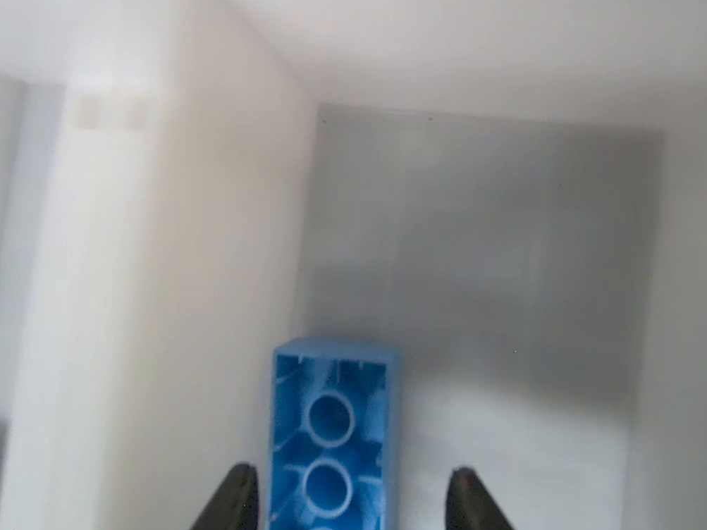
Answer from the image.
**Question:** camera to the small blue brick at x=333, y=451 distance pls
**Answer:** 12.2 cm.

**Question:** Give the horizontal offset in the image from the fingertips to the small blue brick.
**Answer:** Left 0.4 cm.

